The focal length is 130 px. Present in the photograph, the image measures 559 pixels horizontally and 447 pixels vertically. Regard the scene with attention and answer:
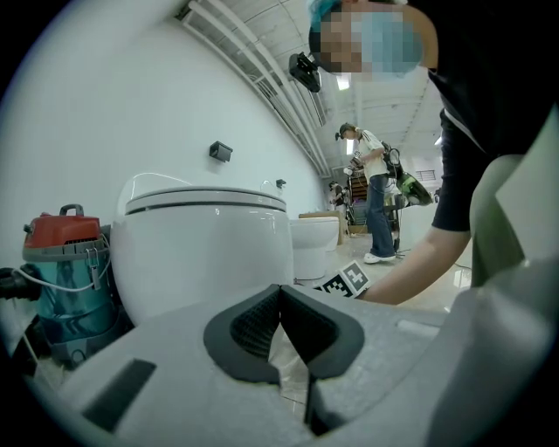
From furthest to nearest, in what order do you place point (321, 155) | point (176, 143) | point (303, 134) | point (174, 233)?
point (321, 155) > point (303, 134) > point (176, 143) > point (174, 233)

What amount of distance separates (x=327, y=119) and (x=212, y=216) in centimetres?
384.1

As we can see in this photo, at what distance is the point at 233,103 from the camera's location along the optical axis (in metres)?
1.195

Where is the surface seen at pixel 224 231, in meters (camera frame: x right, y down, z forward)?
(-0.069, 0.012, 0.154)

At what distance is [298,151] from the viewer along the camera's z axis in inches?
124.24

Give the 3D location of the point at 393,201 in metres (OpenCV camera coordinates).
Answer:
(4.227, -0.767, 4.008)

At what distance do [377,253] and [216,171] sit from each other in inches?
67.00

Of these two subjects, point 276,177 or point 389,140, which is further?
point 389,140

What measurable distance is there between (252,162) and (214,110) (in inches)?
28.15

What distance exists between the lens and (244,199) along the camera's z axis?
0.564 feet

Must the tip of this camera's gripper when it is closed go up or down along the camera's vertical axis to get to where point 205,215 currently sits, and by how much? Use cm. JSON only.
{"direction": "up", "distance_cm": 6.1}

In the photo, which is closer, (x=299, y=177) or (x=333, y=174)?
(x=299, y=177)

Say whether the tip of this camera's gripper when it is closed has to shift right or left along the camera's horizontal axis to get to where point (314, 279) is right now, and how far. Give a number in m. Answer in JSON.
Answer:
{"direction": "right", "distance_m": 0.238}

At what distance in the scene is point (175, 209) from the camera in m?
0.132

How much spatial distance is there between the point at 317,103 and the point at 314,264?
9.826ft

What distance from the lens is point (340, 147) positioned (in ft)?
13.008

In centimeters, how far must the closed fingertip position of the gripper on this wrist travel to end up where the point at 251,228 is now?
9.3

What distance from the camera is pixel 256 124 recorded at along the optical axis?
1.593 metres

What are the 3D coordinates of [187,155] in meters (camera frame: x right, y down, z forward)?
(-0.691, -0.490, 0.795)

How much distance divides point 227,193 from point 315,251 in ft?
2.832

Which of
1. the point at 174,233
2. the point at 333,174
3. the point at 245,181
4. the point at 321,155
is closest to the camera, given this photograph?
the point at 174,233

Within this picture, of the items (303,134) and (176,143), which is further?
(303,134)

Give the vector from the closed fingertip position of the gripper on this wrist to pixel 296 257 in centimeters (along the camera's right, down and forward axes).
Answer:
(10.7, 20.9, 81.4)

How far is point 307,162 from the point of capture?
388.1cm

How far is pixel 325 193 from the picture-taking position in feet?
17.997

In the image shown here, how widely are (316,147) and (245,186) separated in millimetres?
3066

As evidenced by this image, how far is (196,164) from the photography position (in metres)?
0.865
